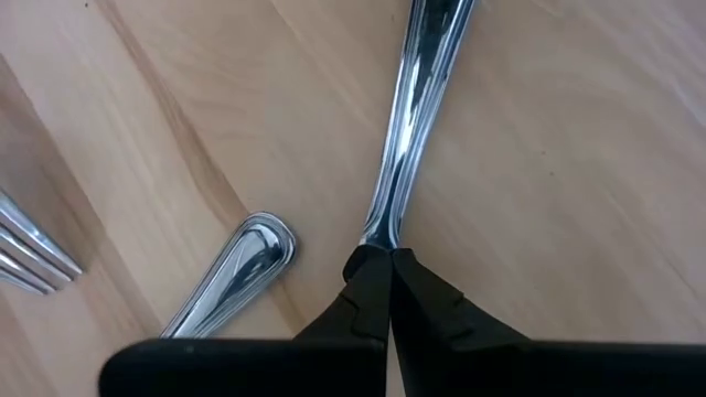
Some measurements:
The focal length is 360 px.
camera-to-slim silver handle at (410, 121) distance (mm) = 107
true distance the slim silver handle at (410, 121) to the point at (457, 189) (mm) = 25
viewer distance to the point at (252, 237) (mm) = 111
depth reading for the point at (457, 189) (mm) = 108
depth of the point at (409, 85) (mm) = 107
3D dist the point at (306, 297) to the point at (343, 107) (mm) = 61
camera-to-point at (343, 107) distance (mm) = 113
